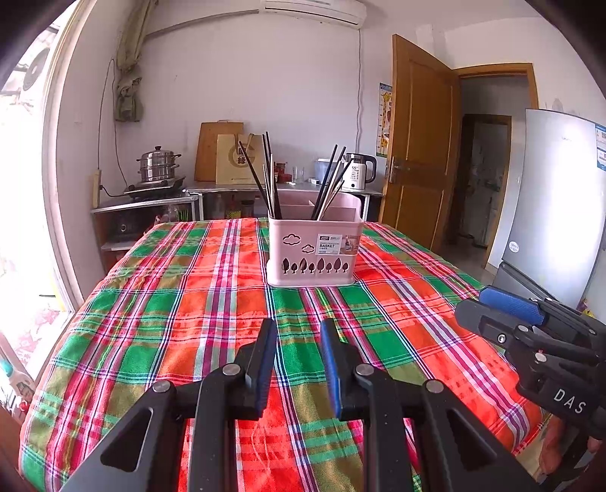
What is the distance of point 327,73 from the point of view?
1340mm

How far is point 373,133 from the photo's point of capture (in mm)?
1648

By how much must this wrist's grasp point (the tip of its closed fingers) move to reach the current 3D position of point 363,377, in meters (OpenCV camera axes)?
(0.022, 0.005, -0.058)

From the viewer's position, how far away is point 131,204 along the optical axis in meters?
1.026

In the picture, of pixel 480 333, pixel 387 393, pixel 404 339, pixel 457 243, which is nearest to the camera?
pixel 387 393

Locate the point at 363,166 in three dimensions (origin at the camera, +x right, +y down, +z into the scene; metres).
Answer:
(0.384, -0.601, 1.294)

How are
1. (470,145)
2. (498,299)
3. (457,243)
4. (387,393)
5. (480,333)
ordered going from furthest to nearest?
(457,243) → (470,145) → (498,299) → (480,333) → (387,393)

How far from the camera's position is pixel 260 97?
4.444 ft

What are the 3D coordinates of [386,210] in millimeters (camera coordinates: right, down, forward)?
(583, -372, 1479)

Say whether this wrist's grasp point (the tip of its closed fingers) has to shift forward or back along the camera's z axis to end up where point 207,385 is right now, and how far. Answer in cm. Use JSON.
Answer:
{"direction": "back", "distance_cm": 6.5}

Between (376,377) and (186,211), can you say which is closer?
(376,377)

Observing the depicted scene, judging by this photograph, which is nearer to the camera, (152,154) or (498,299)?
(498,299)

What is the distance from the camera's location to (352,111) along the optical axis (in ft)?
5.016

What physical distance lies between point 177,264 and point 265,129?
1454 millimetres

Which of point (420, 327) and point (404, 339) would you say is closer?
point (404, 339)

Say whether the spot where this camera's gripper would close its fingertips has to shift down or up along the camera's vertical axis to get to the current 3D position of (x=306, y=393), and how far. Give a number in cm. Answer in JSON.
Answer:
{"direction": "down", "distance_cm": 8.8}

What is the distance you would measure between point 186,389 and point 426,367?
26.0 cm

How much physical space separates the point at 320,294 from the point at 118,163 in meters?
1.756

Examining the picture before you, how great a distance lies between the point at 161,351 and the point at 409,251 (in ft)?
1.873

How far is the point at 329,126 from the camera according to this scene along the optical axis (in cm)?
155.5

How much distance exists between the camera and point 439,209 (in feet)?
5.498

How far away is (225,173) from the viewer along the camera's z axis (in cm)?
130.1

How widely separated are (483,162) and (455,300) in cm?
387.0

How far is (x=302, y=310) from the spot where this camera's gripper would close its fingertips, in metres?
0.191

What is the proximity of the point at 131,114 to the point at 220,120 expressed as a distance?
2.308 feet

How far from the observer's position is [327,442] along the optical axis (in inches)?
6.01

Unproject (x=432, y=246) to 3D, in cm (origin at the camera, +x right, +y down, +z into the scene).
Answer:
(118.2, -16.5, 183.9)
